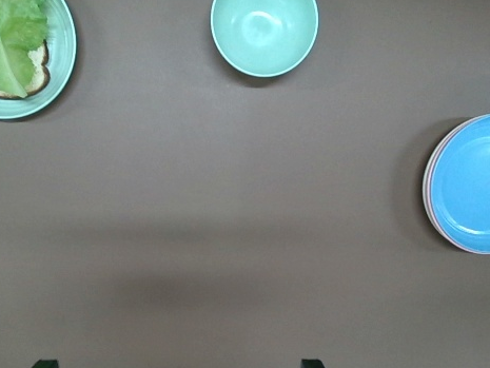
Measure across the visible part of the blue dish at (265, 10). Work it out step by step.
True size ≈ 13.7 cm
Edge pixels: (211, 19), (317, 19)
Size in the image = 317 − 211 = 106 px
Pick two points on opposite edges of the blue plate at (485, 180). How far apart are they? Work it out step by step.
True size ≈ 19.8 cm
Edge pixels: (484, 116), (484, 253)
Size in the image = 253 − 116 = 137 px
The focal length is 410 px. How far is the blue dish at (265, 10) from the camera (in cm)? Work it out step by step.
Depth = focal length × true size / size in the image = 410 × 13.7 / 106 = 53.0 cm
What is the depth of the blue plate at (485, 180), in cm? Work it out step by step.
Depth = focal length × true size / size in the image = 410 × 19.8 / 137 = 59.3 cm
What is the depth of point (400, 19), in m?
0.559
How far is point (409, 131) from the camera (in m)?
0.586
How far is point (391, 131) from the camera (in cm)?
58.5
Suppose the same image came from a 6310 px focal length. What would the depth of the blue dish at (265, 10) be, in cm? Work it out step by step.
Depth = focal length × true size / size in the image = 6310 × 13.7 / 106 = 815.5 cm
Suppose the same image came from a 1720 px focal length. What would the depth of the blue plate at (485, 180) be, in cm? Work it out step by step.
Depth = focal length × true size / size in the image = 1720 × 19.8 / 137 = 248.6 cm
